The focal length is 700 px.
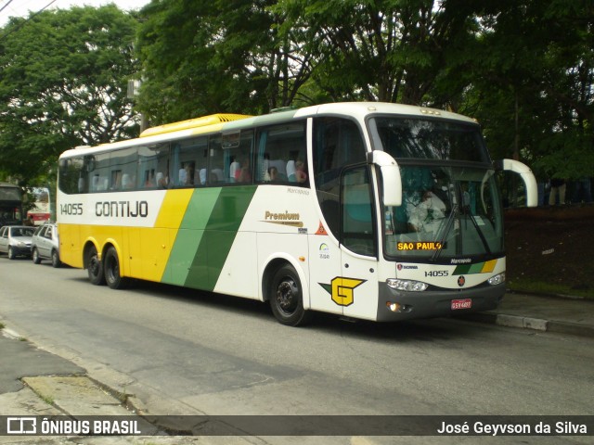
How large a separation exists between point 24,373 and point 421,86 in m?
11.7

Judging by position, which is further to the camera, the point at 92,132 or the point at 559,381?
the point at 92,132

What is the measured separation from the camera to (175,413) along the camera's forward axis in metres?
6.21

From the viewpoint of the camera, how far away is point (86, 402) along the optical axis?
630cm

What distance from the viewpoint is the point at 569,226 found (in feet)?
55.3

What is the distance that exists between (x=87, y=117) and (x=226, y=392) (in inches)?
1107

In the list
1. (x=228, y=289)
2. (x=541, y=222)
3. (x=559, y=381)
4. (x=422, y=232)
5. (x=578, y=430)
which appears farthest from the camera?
(x=541, y=222)

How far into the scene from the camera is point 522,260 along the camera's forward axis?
1625 centimetres

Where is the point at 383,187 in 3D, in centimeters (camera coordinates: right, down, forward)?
(106, -42, 858)

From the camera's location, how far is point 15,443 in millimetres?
5156

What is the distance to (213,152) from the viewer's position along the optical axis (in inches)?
513

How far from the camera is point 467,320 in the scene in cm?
1184

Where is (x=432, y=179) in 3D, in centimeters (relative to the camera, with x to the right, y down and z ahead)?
(187, -59, 968)

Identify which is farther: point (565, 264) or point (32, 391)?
point (565, 264)

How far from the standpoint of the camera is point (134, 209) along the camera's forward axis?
15641mm

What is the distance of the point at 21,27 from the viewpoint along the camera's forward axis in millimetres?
34094

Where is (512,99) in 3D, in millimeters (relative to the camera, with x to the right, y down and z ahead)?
(4700, -2678, 15312)

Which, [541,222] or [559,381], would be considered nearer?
[559,381]

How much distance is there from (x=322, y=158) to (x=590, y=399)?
16.9 feet

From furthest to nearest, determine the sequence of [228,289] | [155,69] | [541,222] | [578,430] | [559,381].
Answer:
[155,69]
[541,222]
[228,289]
[559,381]
[578,430]

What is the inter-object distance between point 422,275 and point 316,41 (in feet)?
22.4

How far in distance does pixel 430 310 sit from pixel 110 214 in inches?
384

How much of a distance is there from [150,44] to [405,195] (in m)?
14.0
